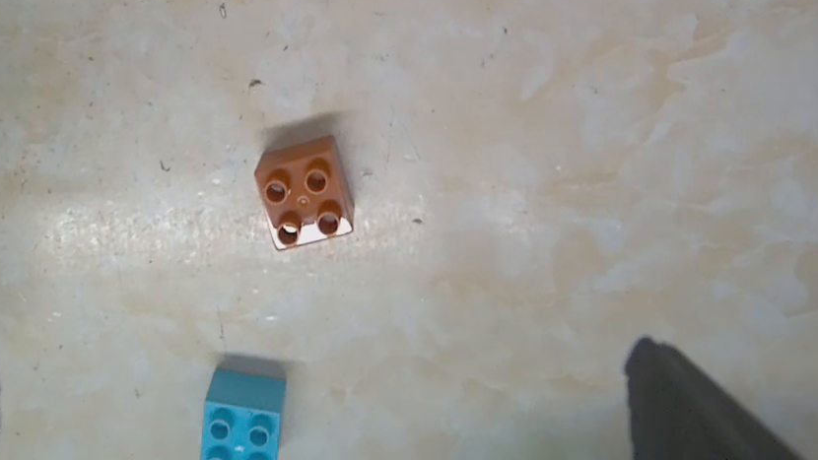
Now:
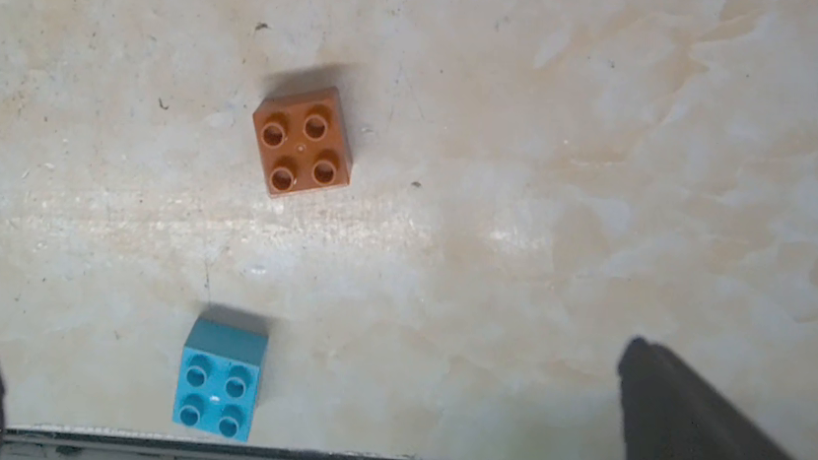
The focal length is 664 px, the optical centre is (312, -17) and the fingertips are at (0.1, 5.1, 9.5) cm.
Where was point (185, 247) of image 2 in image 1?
[198, 302]
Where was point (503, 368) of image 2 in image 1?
[514, 387]
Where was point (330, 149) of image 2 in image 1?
[332, 199]
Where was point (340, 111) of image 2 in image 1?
[338, 159]
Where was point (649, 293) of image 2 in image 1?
[647, 302]
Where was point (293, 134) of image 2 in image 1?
[295, 188]
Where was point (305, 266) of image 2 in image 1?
[316, 309]
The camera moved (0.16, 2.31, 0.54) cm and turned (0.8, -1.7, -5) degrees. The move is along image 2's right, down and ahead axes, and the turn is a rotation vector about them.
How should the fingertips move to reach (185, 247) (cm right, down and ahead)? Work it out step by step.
In image 1: (198, 302)
Lens distortion: small, but non-square pixels can throw off triangulation
Depth ≈ 27.6 cm
Right of the camera ≈ -5.3 cm
Down from the camera ≈ 10.2 cm
Offset = (right, down, depth) - fingertips = (-5.3, 10.2, 27.6) - (0.1, 5.1, 9.5) = (-5.4, 5.1, 18.1) cm
Between the fingers? no
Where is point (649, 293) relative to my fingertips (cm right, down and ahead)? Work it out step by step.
In image 1: (647, 302)
Lens distortion: small
Corrected for the turn = (647, 302) rotated by (-0.8, 1.7, 5) degrees = (644, 348)
Shift in y = 348 - 293 = 55 px
Pixels from centre = 348 - (-17) = 365 px
Depth = (focal length × move down - pixels from centre × move ahead) / shift = (664 × 2.31 - 365 × 0.54) / 55 = (1533.84 - 197.1) / 55 = 1336.74 / 55 = 24.3 cm
Right of the camera ≈ 12.4 cm
Down from the camera ≈ 10.5 cm
Offset = (right, down, depth) - fingertips = (12.4, 10.5, 24.3) - (0.1, 5.1, 9.5) = (12.3, 5.4, 14.8) cm
Between the fingers? no
